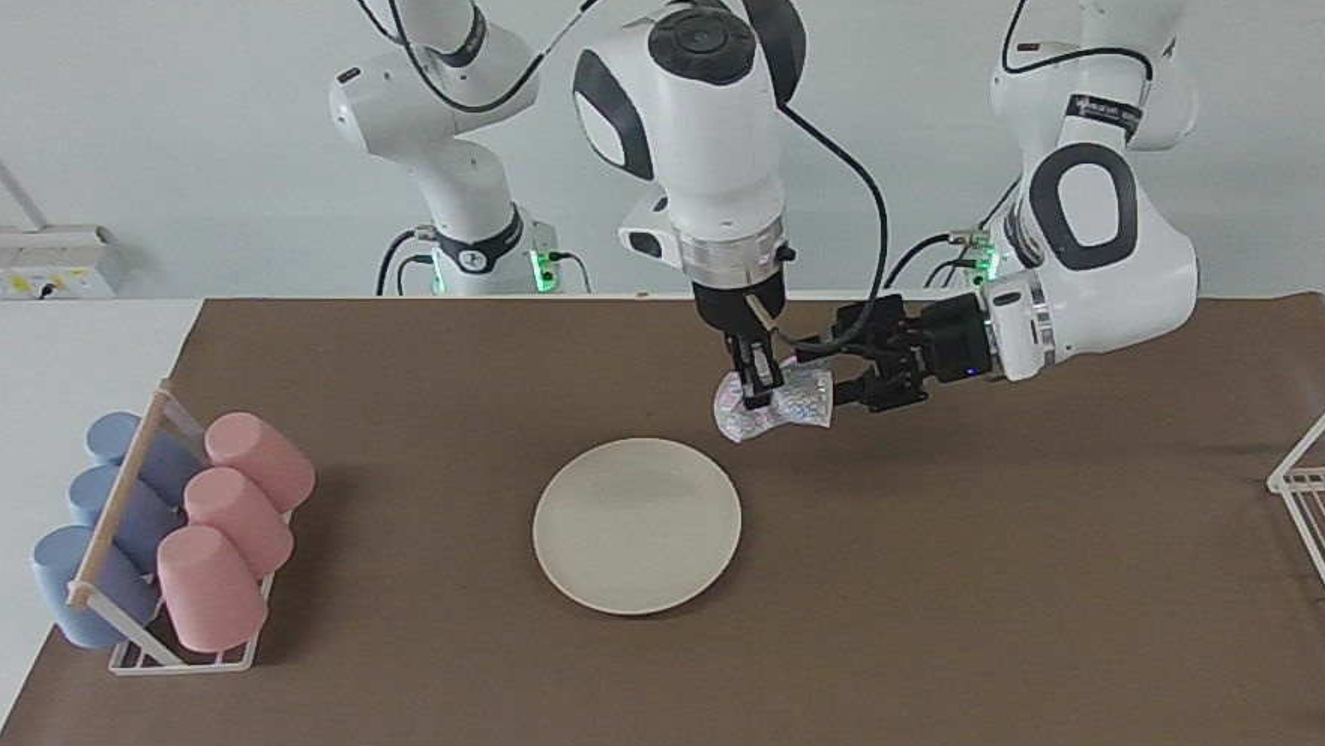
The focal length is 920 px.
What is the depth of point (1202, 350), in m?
1.206
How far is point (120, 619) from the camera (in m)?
0.848
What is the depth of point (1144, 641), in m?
0.960
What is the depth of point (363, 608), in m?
0.969
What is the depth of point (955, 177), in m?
1.849
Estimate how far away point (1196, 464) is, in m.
1.096
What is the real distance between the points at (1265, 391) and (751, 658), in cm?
75.0
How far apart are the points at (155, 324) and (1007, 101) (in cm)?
113.3
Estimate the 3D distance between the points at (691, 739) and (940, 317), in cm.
46.4
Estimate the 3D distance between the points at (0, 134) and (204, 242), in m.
0.353
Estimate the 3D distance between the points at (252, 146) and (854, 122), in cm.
113.3
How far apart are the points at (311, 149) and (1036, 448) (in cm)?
146.7
